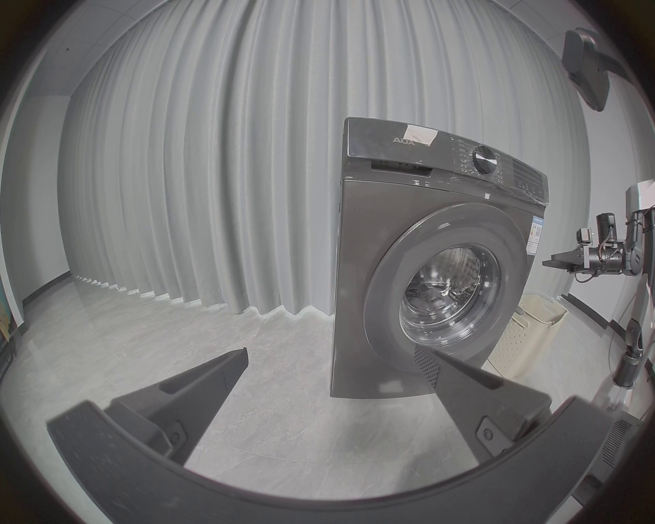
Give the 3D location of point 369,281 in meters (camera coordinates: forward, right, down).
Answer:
(0.377, 0.093, 0.043)

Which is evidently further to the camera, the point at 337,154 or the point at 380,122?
the point at 337,154

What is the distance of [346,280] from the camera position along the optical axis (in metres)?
0.38

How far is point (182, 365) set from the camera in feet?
1.96

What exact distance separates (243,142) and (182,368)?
1096 mm

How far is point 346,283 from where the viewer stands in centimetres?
38.5

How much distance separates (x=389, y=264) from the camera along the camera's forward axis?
33.8cm

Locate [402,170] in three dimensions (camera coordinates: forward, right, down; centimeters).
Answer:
(29.5, 14.2, -17.2)

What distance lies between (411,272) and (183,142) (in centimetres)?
119.8

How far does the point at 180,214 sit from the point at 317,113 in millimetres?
925

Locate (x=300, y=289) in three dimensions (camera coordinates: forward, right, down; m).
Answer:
(0.997, -0.148, 0.161)

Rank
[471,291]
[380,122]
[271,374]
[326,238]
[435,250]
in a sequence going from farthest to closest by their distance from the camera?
[326,238], [271,374], [471,291], [435,250], [380,122]

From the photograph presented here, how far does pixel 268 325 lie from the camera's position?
947 mm

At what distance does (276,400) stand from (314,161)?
3.348 ft

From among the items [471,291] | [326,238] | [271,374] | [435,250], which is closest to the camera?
[435,250]

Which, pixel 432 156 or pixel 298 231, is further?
pixel 298 231

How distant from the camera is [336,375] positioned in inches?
19.66

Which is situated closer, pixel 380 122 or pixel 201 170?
pixel 380 122

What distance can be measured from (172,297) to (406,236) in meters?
1.50

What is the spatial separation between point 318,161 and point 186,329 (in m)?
1.16

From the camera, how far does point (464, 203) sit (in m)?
0.30

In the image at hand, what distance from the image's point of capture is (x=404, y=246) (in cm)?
33.9

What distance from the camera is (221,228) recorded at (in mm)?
833
